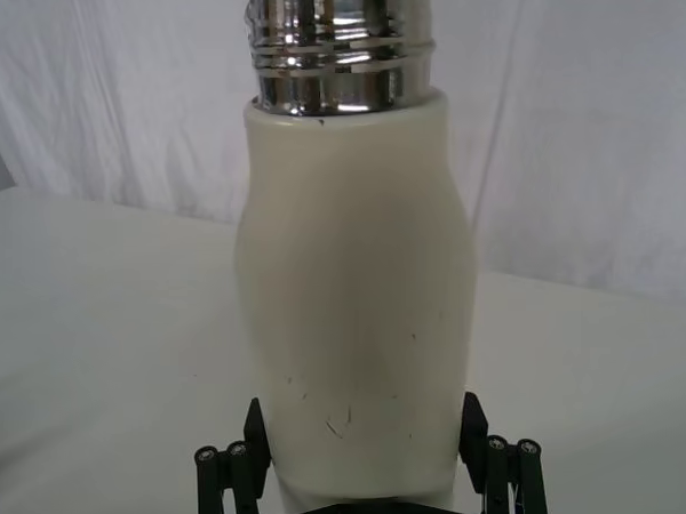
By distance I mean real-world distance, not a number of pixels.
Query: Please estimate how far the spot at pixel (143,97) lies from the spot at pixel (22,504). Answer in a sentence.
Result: Going straight from the spot at pixel (143,97) to the spot at pixel (22,504) covers 19.6 inches.
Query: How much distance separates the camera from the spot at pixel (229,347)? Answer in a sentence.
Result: The scene depth at the spot at pixel (229,347) is 13.8 inches.
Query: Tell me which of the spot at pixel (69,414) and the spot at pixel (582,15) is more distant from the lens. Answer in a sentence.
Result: Between the spot at pixel (69,414) and the spot at pixel (582,15), the more distant from the lens is the spot at pixel (582,15).
